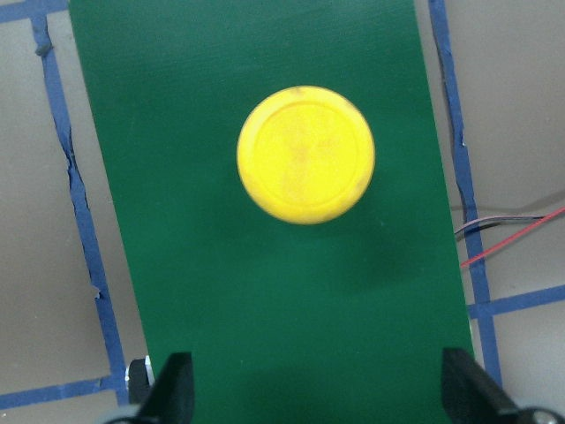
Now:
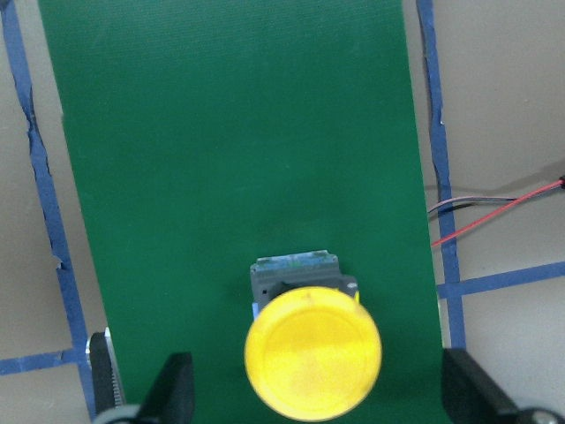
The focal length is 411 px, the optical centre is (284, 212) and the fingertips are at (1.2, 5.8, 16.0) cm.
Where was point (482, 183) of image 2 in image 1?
[508, 202]
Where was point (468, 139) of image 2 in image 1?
[491, 159]
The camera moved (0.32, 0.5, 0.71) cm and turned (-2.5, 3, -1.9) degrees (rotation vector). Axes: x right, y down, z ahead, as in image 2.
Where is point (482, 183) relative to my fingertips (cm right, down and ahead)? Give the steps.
In image 1: (508, 202)
Lens distortion: small
Corrected for the turn = (508, 202) rotated by (2.5, -3, 1.9) degrees = (482, 191)
Parallax in y = 191 - 183 = 8 px, too small to triangulate
Depth by eye: about 25.7 cm
Right of the camera = (x - centre x) * depth / focal length = (482 - 284) * 25.7 / 411 = 12.4 cm
Down from the camera = (y - centre y) * depth / focal length = (183 - 212) * 25.7 / 411 = -1.8 cm
Offset = (right, down, depth) - fingertips = (12.4, -1.8, 25.7) - (1.2, 5.8, 16.0) = (11.2, -7.6, 9.7) cm
Would the fingertips close on that exact spot? no
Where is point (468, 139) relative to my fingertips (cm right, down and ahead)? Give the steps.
In image 1: (491, 159)
Lens distortion: small
Corrected for the turn = (491, 159) rotated by (2.5, -3, 1.9) degrees = (468, 149)
Parallax in y = 149 - 139 = 10 px
Pixels from centre = 149 - 212 = -63 px
Depth = (focal length * move down - pixels from centre * move ahead) / parallax = (411 * 0.5 - (-63) * 0.71) / 10 = (205.5 - (-44.73)) / 10 = 250.23 / 10 = 25.0 cm
Right of the camera = (x - centre x) * depth / focal length = (468 - 284) * 25.0 / 411 = 11.2 cm
Down from the camera = (y - centre y) * depth / focal length = (139 - 212) * 25.0 / 411 = -4.4 cm
Offset = (right, down, depth) - fingertips = (11.2, -4.4, 25.0) - (1.2, 5.8, 16.0) = (10.0, -10.2, 9.0) cm
Would the fingertips close on that exact spot? no
